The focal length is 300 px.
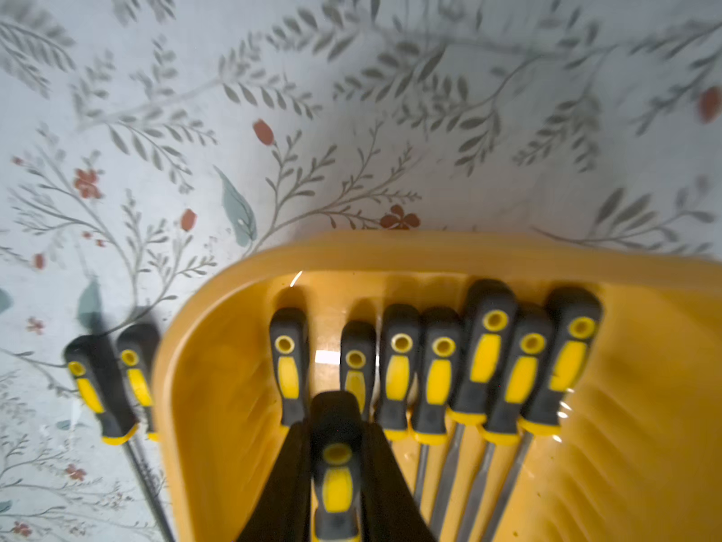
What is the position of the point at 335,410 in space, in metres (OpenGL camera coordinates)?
(-0.007, -0.034, -0.081)

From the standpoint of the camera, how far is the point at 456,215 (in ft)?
0.412

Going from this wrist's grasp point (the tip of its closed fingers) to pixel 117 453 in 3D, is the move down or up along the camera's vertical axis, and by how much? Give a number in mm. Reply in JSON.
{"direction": "down", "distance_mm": 56}

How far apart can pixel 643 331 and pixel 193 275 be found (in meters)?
0.188

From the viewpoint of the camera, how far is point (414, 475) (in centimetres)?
16.7

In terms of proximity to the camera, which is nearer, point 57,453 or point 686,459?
point 686,459

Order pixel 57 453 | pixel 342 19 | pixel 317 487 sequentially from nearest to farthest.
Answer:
pixel 317 487
pixel 342 19
pixel 57 453

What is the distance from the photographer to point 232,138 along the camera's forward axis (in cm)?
12.0

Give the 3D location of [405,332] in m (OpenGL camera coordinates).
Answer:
(0.017, -0.023, -0.124)

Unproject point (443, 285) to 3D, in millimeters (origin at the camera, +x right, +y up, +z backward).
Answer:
(34, -6, -130)

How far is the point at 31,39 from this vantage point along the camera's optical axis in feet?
0.363

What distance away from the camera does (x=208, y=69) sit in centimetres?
11.2

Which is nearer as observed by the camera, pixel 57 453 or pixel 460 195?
pixel 460 195

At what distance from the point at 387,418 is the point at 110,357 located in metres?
0.146

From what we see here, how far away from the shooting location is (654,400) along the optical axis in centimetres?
12.2

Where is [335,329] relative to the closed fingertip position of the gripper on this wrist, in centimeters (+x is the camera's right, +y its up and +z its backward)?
(-0.6, 2.4, -4.2)

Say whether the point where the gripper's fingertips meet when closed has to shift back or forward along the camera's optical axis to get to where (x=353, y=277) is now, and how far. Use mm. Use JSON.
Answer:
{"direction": "forward", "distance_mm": 33}

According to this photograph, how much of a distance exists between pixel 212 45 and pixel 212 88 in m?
0.014

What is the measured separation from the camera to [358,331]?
12.8 cm

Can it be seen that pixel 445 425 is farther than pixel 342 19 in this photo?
Yes

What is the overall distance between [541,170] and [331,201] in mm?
81

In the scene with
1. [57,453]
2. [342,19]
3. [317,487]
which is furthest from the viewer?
[57,453]

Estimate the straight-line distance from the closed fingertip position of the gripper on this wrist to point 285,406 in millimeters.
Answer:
47

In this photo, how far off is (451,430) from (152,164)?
18.0cm

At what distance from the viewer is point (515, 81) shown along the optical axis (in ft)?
0.363

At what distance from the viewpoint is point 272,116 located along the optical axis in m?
0.117

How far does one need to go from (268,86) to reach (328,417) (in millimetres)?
110
